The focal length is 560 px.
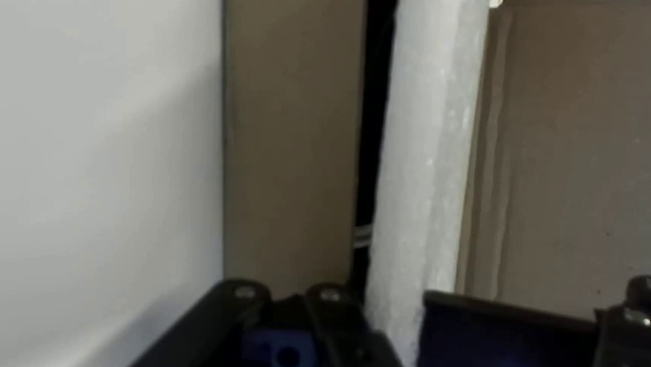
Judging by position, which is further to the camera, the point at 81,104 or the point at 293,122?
the point at 293,122

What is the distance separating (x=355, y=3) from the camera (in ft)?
0.451

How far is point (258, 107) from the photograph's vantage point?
14.9cm

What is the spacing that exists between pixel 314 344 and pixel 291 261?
0.132 ft

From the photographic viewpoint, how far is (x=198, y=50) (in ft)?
0.463

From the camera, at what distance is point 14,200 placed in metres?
0.100

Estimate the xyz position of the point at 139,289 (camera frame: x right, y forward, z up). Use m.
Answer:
(-0.046, 0.134, -0.026)

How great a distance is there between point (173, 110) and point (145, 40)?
0.74 inches

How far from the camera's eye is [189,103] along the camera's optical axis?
5.56 inches

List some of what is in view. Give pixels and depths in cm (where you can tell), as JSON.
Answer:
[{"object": "foam", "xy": [433, 123], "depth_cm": 12.0}, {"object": "lid", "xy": [631, 153]}]

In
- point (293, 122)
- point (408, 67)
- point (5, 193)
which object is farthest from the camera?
point (293, 122)

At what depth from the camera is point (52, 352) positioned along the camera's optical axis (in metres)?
0.112

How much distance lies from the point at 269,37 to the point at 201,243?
0.059 metres

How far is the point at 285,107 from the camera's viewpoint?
14.7 centimetres

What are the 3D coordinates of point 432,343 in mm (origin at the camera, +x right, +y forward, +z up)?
(25, 132, -38)

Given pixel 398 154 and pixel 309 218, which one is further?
pixel 309 218

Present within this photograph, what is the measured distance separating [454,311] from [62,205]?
8.9 centimetres

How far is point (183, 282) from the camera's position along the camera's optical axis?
5.88 inches
